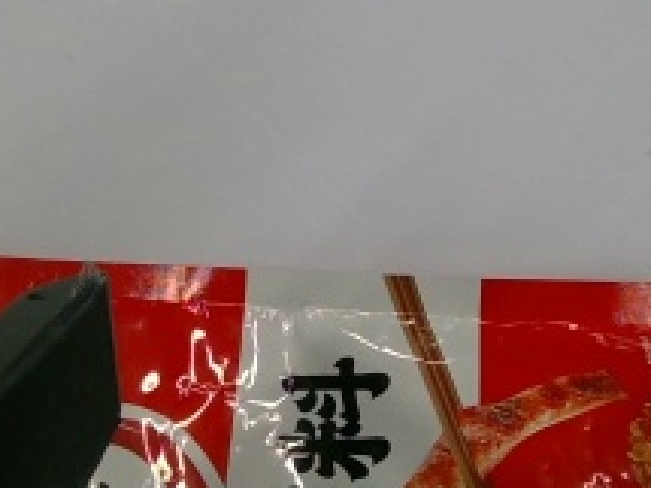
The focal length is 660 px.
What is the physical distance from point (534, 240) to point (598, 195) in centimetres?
2.3

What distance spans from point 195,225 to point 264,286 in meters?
0.030

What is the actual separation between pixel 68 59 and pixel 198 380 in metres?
0.115

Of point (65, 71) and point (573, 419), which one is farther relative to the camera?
point (65, 71)

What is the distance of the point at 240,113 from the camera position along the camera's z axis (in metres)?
0.196

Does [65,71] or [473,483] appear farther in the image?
[65,71]

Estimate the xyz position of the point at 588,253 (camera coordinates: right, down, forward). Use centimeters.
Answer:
(6.9, 0.2, 17.3)

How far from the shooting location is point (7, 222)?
18.6 centimetres

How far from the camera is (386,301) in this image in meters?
0.160

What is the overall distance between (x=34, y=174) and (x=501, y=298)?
135 mm

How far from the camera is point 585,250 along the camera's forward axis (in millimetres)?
173

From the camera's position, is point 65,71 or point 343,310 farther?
point 65,71

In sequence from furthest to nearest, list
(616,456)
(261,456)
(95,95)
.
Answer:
(95,95) → (261,456) → (616,456)

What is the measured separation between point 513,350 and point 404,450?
0.033m

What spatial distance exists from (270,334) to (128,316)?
0.037 meters

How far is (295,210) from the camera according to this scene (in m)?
0.182

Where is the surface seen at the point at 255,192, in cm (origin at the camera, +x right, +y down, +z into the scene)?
(-1.9, -1.4, 18.5)

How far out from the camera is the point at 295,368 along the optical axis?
0.158 metres

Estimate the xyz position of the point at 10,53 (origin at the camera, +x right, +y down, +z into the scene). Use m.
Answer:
(-0.100, -0.061, 0.210)

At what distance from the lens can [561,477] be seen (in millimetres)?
130

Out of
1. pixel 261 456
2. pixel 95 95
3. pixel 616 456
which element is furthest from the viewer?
pixel 95 95

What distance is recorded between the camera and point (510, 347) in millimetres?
148

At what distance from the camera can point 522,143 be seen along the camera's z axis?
0.187 m
